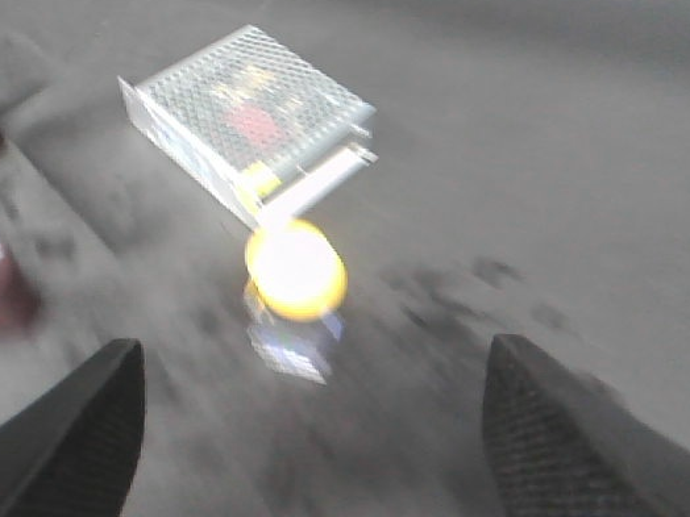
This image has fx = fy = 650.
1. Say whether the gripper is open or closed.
The gripper is open.
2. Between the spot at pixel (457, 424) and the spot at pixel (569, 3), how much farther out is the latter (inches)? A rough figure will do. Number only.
8
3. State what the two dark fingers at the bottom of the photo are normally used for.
gripping objects
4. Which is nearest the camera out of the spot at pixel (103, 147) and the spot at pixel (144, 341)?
spot at pixel (144, 341)
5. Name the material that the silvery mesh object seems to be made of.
metal
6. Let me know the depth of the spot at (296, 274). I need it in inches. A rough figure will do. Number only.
11
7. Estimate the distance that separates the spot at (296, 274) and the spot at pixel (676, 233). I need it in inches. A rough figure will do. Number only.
10
